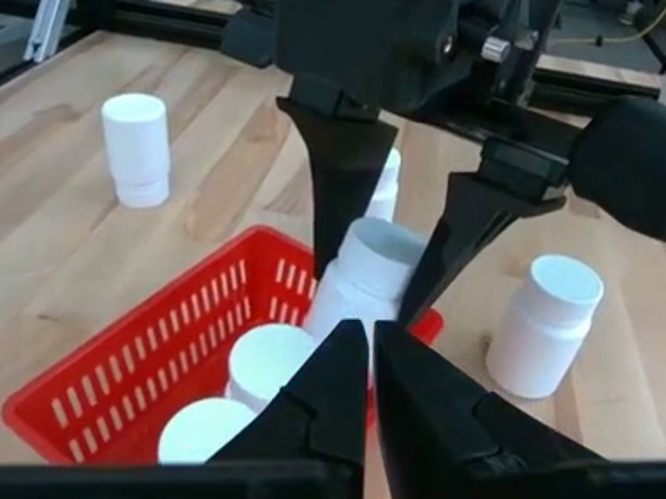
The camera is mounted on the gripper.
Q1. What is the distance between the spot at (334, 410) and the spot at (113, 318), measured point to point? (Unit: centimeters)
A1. 28.0 cm

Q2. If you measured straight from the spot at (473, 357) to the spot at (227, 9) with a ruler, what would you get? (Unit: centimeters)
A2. 60.1 cm

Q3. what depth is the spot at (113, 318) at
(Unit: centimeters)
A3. 32.0 cm

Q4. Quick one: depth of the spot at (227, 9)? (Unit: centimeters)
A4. 74.3 cm

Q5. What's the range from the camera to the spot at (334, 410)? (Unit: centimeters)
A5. 7.0 cm

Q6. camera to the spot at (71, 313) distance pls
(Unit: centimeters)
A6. 31.9 cm

